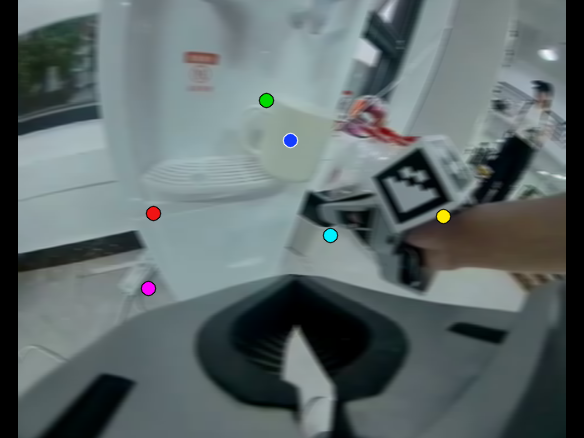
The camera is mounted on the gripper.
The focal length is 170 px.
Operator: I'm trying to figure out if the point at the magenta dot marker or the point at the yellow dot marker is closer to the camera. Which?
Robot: the point at the yellow dot marker
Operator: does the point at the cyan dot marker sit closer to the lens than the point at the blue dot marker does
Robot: no
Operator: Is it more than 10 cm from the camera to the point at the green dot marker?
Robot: yes
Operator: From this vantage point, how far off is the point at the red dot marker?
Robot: roughly 19.1 cm
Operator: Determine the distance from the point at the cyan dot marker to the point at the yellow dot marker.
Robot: roughly 70.4 cm
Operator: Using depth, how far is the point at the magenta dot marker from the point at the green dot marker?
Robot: roughly 61.8 cm
